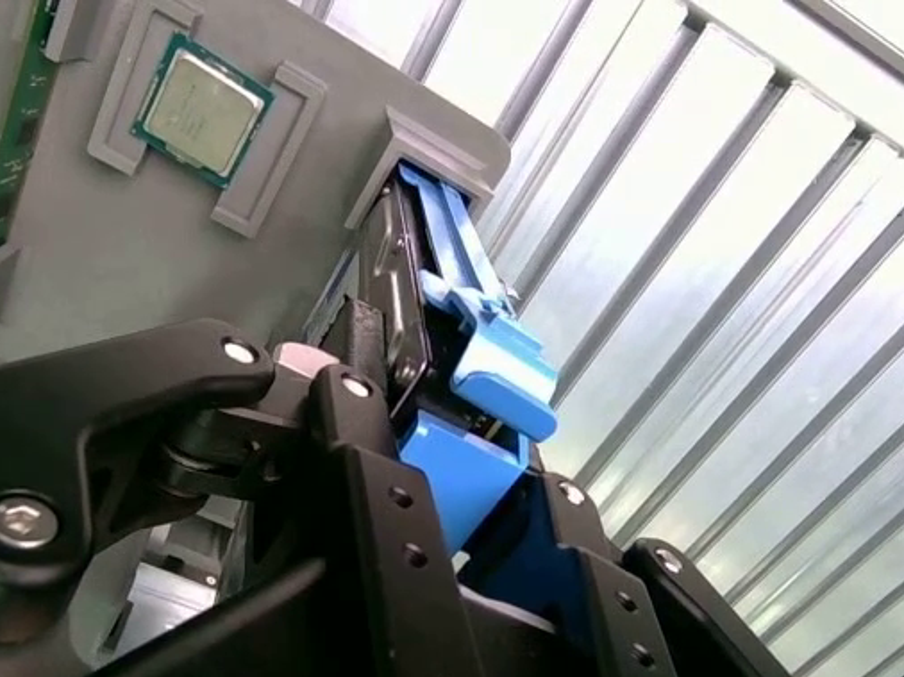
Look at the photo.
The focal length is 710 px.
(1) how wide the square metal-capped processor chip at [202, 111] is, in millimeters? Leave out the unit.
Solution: 37
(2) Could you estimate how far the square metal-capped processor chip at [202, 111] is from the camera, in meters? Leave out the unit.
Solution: 0.240
